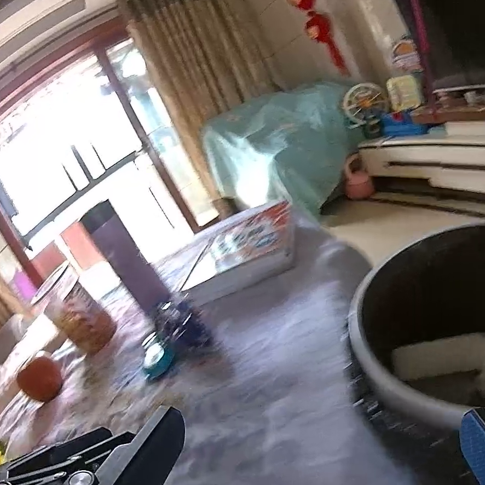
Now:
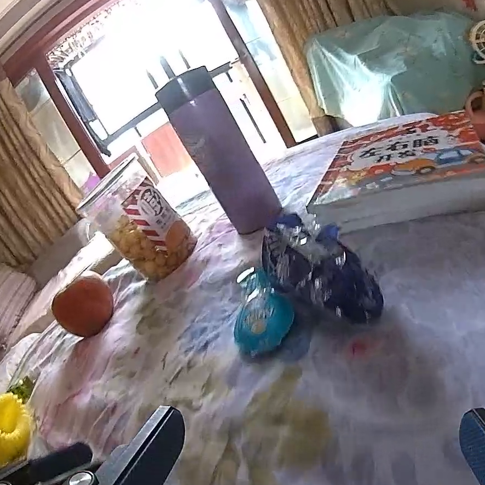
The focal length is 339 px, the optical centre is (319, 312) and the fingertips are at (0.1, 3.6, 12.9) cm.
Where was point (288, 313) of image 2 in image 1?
[170, 354]
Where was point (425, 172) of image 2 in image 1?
[245, 257]
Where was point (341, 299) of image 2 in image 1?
[187, 340]
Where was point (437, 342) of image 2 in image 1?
[236, 352]
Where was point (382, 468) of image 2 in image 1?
[206, 410]
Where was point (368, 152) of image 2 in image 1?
[222, 244]
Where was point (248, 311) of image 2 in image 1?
[149, 356]
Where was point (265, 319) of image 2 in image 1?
[157, 359]
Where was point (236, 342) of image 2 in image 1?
[144, 376]
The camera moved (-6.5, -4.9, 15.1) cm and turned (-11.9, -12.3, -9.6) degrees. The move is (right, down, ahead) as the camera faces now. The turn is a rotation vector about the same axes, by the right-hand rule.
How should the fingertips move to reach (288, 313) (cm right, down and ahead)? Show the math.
Same point in image 1: (170, 354)
Lens distortion: significant, but it mostly cancels in the depth
With the camera's turn undone = (170, 354) rotated by (11.9, 12.3, 9.6) degrees = (251, 265)
Parallax in y = 265 − 313 = -48 px
Pixels from centre = 265 − 312 = -47 px
Depth = (focal length × move down − pixels from centre × move ahead) ÷ parallax = (339 × (-4.9) − (-47) × 15.1) ÷ (-48) = (-1661.1 − (-709.7)) ÷ (-48) = -951.4 ÷ (-48) = 19.8 cm
Right of the camera = (x − centre x) × depth ÷ focal length = (288 − 319) × 19.8 ÷ 339 = -1.8 cm
Down from the camera = (y − centre y) × depth ÷ focal length = (313 − 312) × 19.8 ÷ 339 = 0.1 cm
From the fingertips = (right, down, depth) − fingertips = (-1.8, 0.1, 19.8) − (0.1, 3.6, 12.9) = (-1.9, -3.5, 6.9) cm
Is that point where the fingertips would close? no
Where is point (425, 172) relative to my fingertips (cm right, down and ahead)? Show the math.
Same point in image 1: (245, 257)
Lens distortion: too large to triangulate
Depth ≈ 22.8 cm
Right of the camera ≈ 7.9 cm
Down from the camera ≈ -10.4 cm
From the fingertips = (right, down, depth) − fingertips = (7.9, -10.4, 22.8) − (0.1, 3.6, 12.9) = (7.8, -14.0, 9.9) cm
Is that point where the fingertips would close? no
